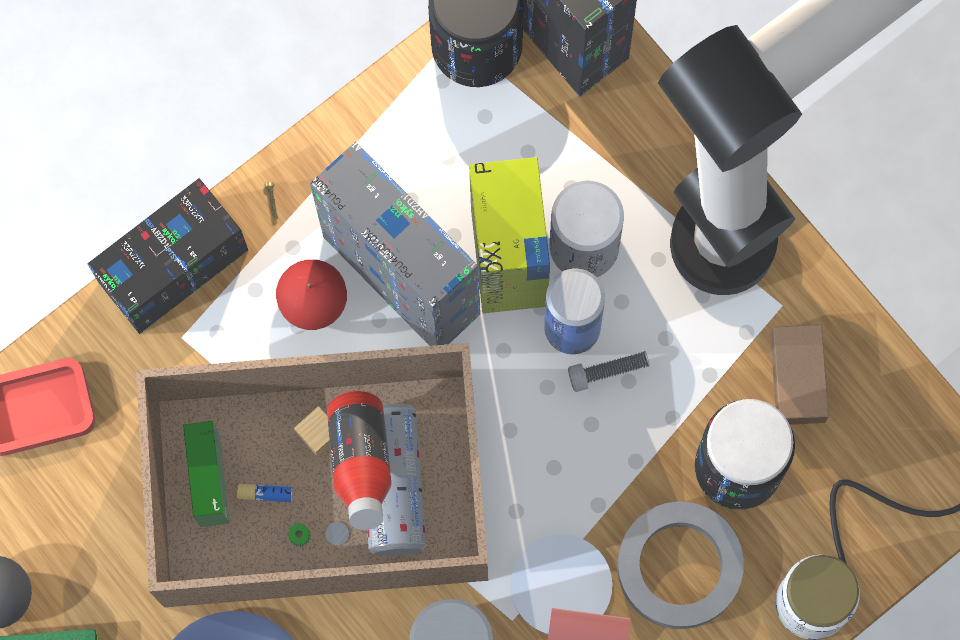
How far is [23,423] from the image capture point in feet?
9.09

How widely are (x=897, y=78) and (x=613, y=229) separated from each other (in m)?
1.05

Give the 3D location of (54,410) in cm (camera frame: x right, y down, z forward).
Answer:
(-39.8, 8.5, 277.2)

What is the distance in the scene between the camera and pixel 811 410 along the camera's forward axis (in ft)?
8.97

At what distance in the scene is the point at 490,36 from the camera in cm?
270.3

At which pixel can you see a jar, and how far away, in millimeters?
(744,454), 2618 millimeters

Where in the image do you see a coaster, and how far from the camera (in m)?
[560,579], 2.733 m

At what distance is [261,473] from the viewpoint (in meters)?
2.76

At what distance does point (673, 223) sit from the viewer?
9.109ft

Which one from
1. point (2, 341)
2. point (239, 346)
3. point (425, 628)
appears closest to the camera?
point (425, 628)

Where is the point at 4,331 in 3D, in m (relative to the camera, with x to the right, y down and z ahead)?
(-0.572, 0.014, 3.570)

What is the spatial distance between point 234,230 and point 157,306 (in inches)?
4.11

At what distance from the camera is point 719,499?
2720 mm

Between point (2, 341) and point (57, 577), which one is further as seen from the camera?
point (2, 341)

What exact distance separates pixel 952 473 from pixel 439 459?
1.565 ft

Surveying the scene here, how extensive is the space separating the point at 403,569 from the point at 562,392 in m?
0.26

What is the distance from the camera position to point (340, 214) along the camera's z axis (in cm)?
260.7

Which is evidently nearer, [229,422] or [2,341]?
[229,422]

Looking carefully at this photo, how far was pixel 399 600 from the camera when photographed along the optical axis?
2735 millimetres
